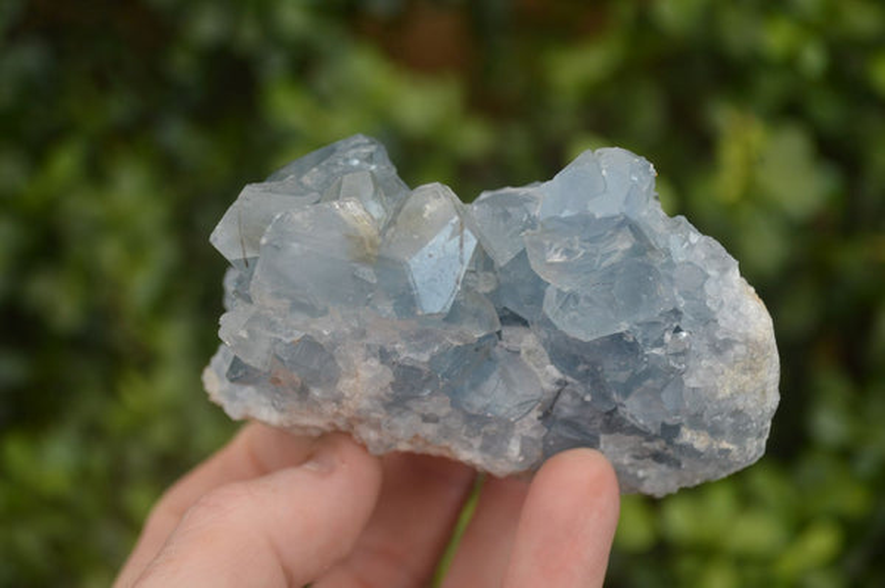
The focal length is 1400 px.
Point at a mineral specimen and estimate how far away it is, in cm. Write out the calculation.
Pixel: (491, 322)
Edge pixels: (226, 277), (775, 366)
Size in pixels = sqrt((775 - 226)**2 + (366 - 277)**2) = 556 px
Physical size ~ 9.8 cm
Depth = focal length * physical size / size in pixels = 1400 * 9.8 / 556 = 24.7 cm
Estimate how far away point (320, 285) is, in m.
0.238
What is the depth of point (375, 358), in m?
0.246
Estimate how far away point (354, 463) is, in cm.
25.5
